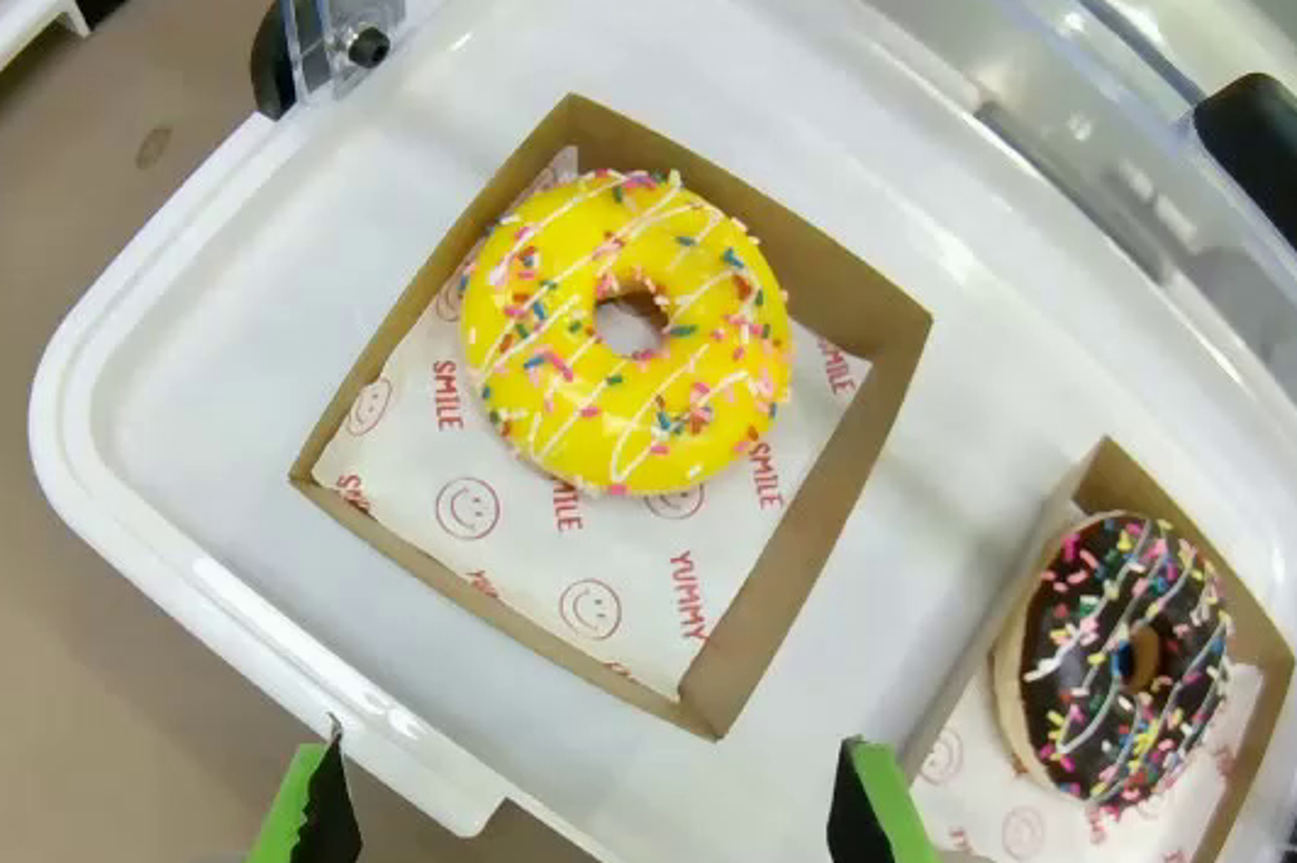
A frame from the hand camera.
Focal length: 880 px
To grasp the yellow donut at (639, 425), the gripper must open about 3.5 in.
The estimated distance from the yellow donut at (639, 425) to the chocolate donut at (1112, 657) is 6.2 in.
